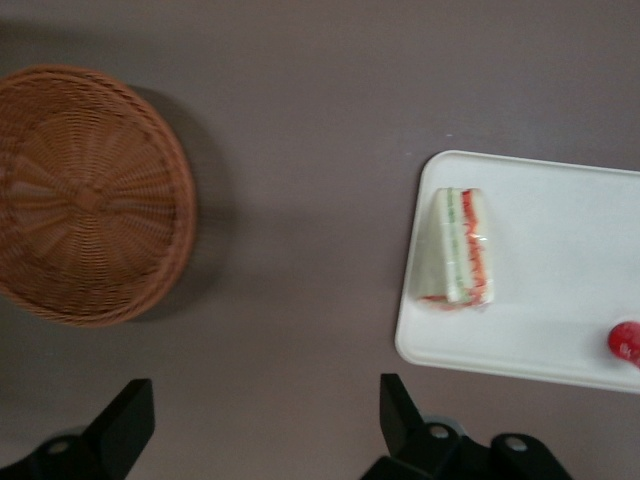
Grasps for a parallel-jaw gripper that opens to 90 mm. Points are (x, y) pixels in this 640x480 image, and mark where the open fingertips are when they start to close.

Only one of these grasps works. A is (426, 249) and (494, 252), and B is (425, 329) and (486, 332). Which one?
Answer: A

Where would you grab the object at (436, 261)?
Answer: [[419, 262], [503, 264]]

